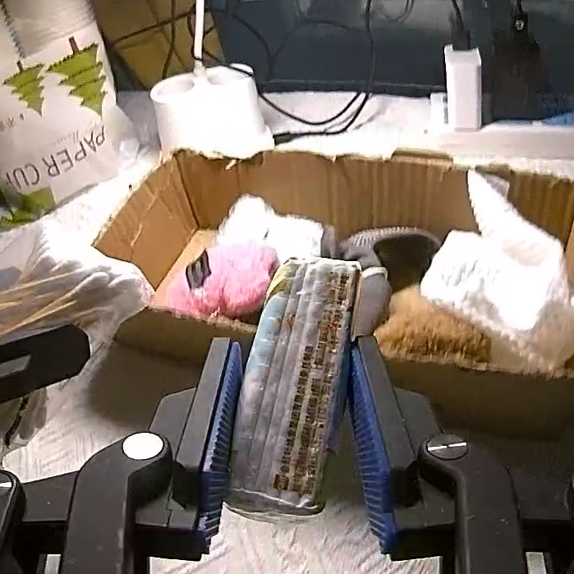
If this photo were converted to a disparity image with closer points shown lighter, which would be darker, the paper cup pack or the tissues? The paper cup pack.
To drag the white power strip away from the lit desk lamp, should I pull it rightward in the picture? Yes.
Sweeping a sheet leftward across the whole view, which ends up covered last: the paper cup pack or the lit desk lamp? The paper cup pack.
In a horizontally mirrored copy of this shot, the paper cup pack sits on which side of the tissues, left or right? Right.
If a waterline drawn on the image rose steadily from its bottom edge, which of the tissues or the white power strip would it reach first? The tissues.
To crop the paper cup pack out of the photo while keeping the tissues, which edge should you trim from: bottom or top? Top.
